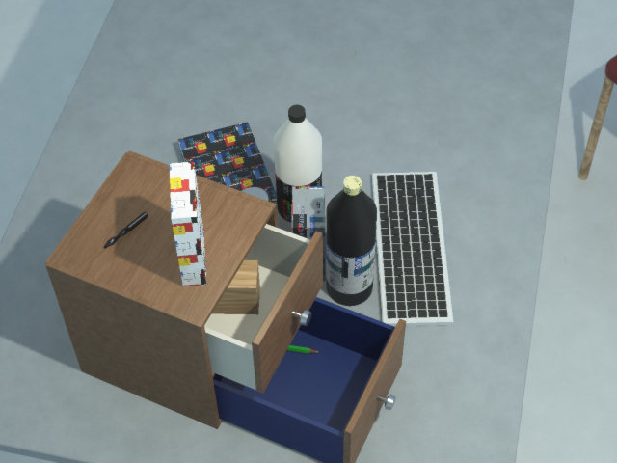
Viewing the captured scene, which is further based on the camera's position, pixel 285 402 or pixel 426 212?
pixel 426 212

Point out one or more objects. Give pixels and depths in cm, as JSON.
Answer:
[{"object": "box", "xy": [187, 224], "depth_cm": 166.5}, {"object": "bottle", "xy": [295, 161], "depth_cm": 208.0}]

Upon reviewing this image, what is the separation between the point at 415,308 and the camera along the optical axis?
84.13 inches

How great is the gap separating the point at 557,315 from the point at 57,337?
1.554m

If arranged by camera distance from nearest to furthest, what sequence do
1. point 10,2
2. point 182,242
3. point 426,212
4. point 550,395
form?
1. point 182,242
2. point 426,212
3. point 550,395
4. point 10,2

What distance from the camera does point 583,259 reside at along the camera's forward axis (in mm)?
3290

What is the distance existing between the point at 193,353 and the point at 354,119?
80.2 cm

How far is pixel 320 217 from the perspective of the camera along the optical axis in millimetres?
2072

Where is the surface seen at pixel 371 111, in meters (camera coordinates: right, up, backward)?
(0.134, 0.254, -2.455)

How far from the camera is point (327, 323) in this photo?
2.054 metres

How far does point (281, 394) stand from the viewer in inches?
80.26

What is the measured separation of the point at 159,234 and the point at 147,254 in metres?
0.041

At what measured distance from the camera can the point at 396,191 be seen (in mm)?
2306

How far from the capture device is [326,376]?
2058 millimetres

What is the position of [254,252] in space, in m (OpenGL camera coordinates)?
(-0.091, -0.035, -1.979)

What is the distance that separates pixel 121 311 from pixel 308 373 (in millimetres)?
401

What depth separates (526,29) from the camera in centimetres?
259.7

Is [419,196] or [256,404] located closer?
[256,404]
